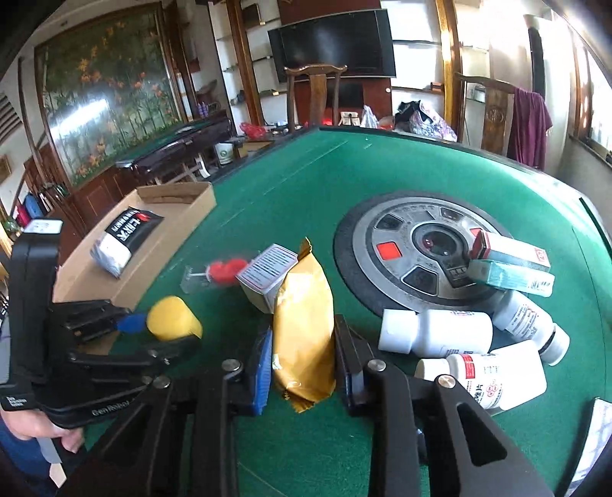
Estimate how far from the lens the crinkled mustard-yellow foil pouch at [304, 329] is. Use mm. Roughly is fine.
103 mm
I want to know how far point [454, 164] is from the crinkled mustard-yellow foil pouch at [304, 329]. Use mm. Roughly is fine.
459 mm
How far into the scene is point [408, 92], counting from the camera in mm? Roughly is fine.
1559 mm
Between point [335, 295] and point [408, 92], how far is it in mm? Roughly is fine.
2227 mm
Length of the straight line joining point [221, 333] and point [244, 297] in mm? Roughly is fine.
41 mm
